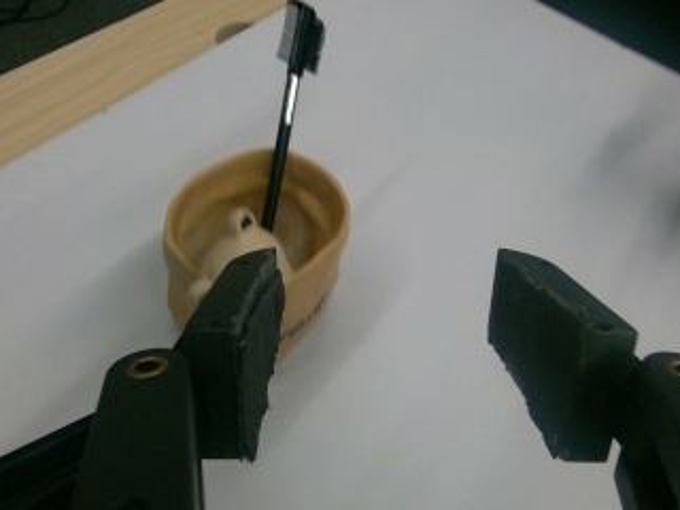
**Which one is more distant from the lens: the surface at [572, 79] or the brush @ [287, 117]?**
The surface at [572, 79]

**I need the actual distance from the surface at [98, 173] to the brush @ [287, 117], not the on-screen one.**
0.150 m

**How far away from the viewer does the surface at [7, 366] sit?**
0.217 m

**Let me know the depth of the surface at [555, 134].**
0.367 m

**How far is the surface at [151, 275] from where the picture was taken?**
0.252 m

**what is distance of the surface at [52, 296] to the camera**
0.238 m

